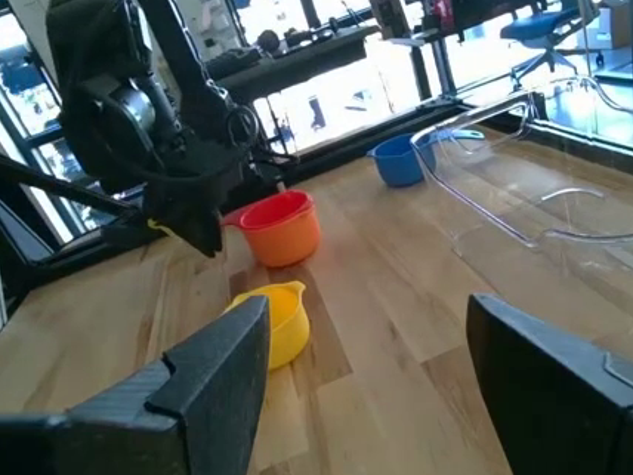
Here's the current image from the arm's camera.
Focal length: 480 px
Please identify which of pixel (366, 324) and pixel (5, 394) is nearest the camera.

Pixel (366, 324).

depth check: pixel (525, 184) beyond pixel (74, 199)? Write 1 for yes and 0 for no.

0

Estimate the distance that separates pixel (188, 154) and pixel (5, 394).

305 mm.

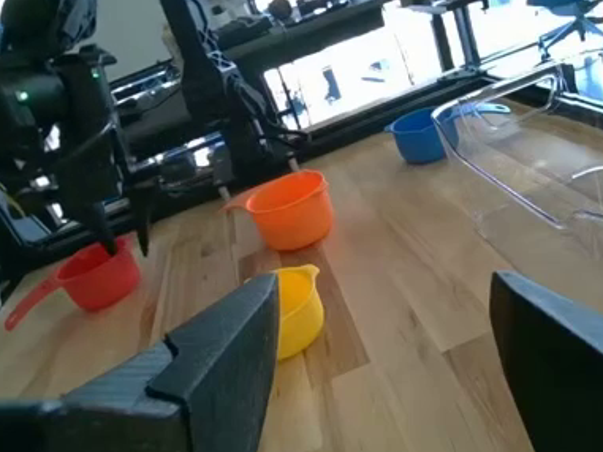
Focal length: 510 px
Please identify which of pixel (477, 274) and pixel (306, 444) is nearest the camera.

Pixel (306, 444).

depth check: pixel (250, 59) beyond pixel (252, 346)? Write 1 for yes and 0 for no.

1

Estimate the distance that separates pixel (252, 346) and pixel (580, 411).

50 mm.

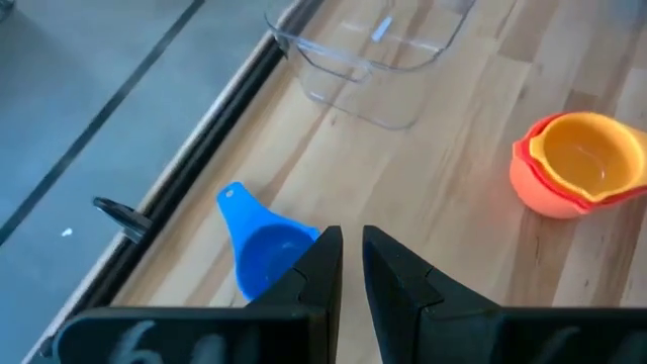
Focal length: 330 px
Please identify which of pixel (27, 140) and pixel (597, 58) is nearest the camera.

Pixel (597, 58).

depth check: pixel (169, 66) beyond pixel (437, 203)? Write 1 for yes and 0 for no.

1

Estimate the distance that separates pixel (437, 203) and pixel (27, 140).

2077 mm.

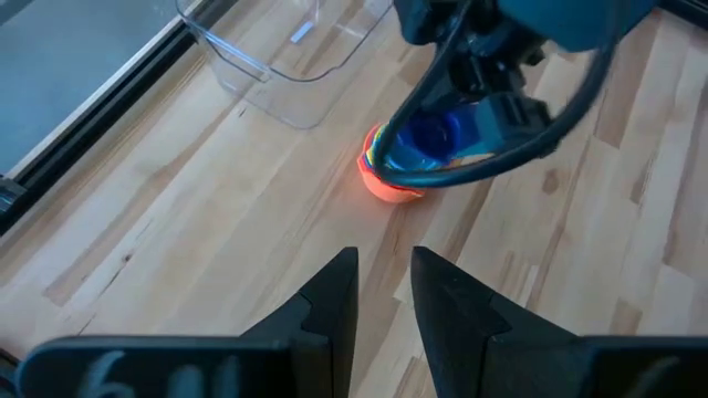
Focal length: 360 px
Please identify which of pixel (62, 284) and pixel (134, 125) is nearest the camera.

Pixel (62, 284).

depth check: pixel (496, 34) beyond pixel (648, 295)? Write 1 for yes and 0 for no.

0

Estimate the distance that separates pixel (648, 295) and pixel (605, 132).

216 mm.

